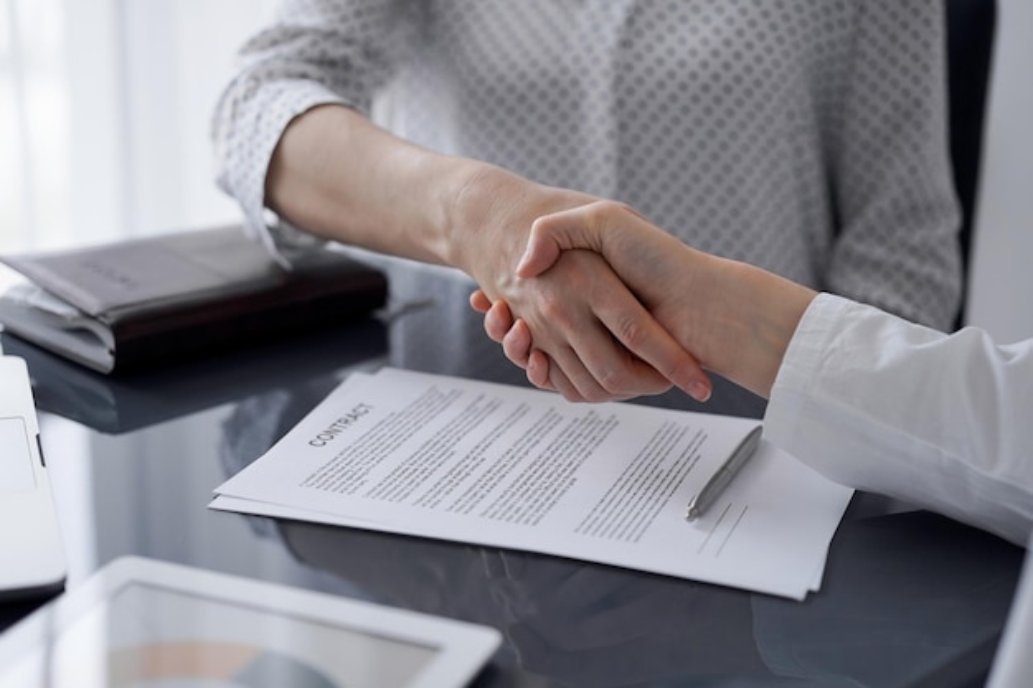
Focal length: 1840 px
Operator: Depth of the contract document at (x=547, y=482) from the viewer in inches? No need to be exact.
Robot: ~34 inches
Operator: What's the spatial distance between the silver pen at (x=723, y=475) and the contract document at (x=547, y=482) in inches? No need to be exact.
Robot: ~3 inches
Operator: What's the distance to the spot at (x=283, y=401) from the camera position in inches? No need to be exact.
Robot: ~39 inches
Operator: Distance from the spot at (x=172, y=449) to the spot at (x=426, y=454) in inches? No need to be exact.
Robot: ~5 inches
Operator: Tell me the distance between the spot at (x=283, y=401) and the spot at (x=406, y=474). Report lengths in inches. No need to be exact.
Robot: ~5 inches
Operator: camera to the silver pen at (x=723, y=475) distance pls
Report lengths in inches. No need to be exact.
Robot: ~35 inches
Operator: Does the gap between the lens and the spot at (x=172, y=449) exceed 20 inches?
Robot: Yes
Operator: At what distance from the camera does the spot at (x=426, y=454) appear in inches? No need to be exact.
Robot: ~35 inches
